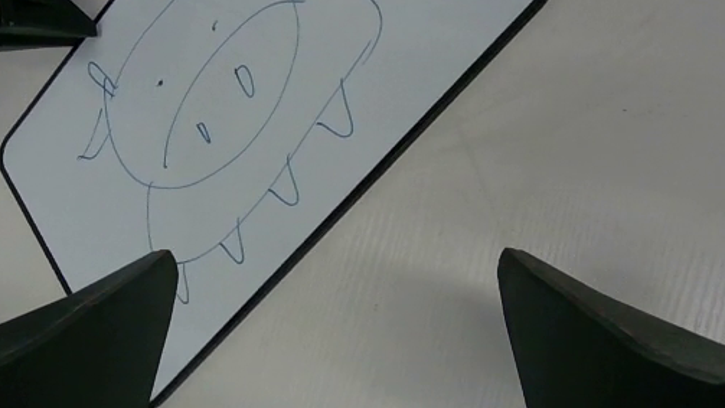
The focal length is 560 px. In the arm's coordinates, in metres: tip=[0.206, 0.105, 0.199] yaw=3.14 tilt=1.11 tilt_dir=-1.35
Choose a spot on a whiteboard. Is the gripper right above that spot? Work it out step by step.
Whiteboard: pixel (310, 30)
Going straight down, the gripper lands at: (480, 280)
Error right in the picture ≈ -0.110 m
Error up in the picture ≈ 0.178 m
Picture right, in the arm's axes = (cos(yaw), sin(yaw)) = (cos(3.14), sin(3.14)) = (-1.000, 0.002)
Picture up, in the arm's axes = (-sin(yaw), cos(yaw)) = (-0.002, -1.000)
Move = error right * picture right + error up * picture up = -0.110 * (-1.000, 0.002) + 0.178 * (-0.002, -1.000) = (0.110, -0.178) m
Target = tip + move = (0.206, 0.105) + (0.110, -0.178) = (0.316, -0.073) m
Length of the move = sqrt(0.110^2 + (-0.178)^2) = 0.209 m
Lined up (within 0.02 m)? 0.209 >= 0.02, so no
